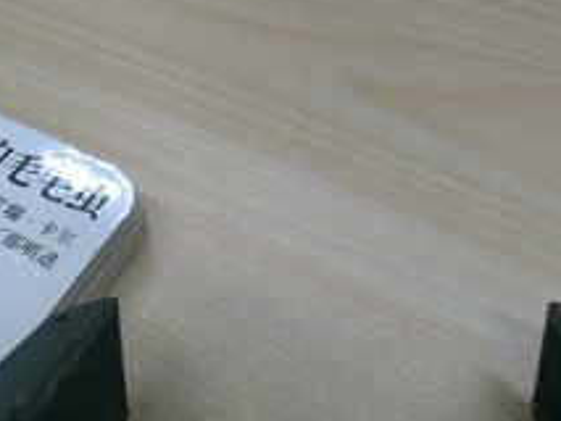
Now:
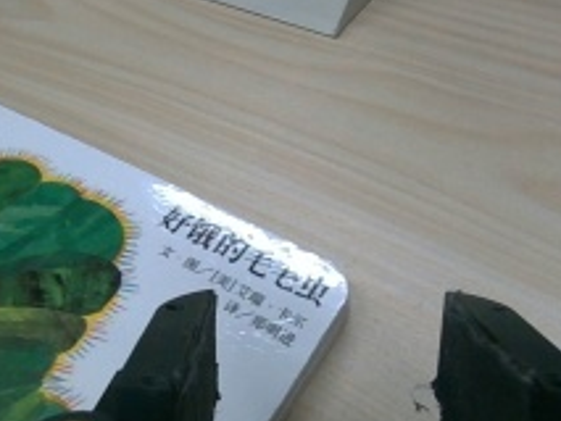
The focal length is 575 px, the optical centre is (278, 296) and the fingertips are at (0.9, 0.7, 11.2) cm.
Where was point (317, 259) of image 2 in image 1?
[99, 165]
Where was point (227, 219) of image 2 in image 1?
out of view
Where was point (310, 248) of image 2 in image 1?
[92, 153]
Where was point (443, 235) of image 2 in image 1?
[268, 143]
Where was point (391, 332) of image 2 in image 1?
[196, 255]
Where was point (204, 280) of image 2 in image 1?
out of view
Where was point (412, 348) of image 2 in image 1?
[220, 273]
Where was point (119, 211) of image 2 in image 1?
out of view
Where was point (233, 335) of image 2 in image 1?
out of view
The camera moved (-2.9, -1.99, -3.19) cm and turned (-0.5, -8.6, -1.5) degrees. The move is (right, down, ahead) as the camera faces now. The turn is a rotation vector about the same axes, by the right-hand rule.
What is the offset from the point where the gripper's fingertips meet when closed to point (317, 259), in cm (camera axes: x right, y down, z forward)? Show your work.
Same point in image 1: (99, 165)
Lens distortion: small
With the camera's turn undone = (99, 165) rotated by (0.5, 8.6, 1.5) degrees = (193, 161)
Parallax in x = 193 - 317 = -124 px
Pixels from centre = 193 - 278 = -85 px
Depth = (focal length * move right - pixels from centre * move ahead) / parallax = (575 * (-2.9) - (-85) * (-3.19)) / (-124) = (-1667.5 - 271.15) / (-124) = -1938.65 / (-124) = 15.6 cm
Right of the camera = (x - centre x) * depth / focal length = (317 - 278) * 15.6 / 575 = 1.1 cm
Down from the camera = (y - centre y) * depth / focal length = (259 - 296) * 15.6 / 575 = -1.0 cm
Offset = (right, down, depth) - fingertips = (1.1, -1.0, 15.6) - (0.9, 0.7, 11.2) = (0.2, -1.7, 4.4) cm
Is that point where the fingertips would close? no
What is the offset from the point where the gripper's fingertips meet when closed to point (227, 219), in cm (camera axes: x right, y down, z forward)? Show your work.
Same point in image 1: out of view, so can't triangulate
Estimated depth ≈ 16.8 cm
Right of the camera = (x - centre x) * depth / focal length = (227 - 278) * 16.8 / 575 = -1.5 cm
Down from the camera = (y - centre y) * depth / focal length = (219 - 296) * 16.8 / 575 = -2.2 cm
Offset = (right, down, depth) - fingertips = (-1.5, -2.2, 16.8) - (0.9, 0.7, 11.2) = (-2.4, -2.9, 5.6) cm
Is that point where the fingertips would close? no
